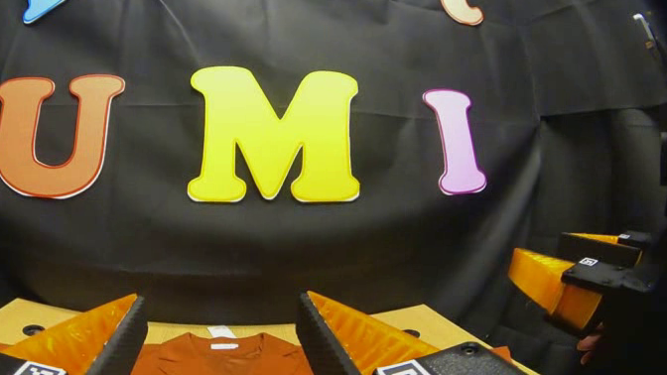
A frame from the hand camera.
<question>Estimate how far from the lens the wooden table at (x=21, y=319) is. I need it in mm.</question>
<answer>It's roughly 384 mm from the lens.</answer>
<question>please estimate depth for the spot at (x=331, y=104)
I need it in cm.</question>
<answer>That's 61.9 cm.</answer>
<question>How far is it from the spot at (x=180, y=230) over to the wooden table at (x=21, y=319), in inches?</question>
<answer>I'd say 18.8 in.</answer>
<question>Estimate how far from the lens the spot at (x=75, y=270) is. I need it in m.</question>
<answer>0.473 m from the camera.</answer>
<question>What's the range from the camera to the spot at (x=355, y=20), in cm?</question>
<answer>Its depth is about 64.7 cm.</answer>
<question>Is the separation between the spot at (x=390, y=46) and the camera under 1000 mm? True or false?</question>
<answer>True</answer>
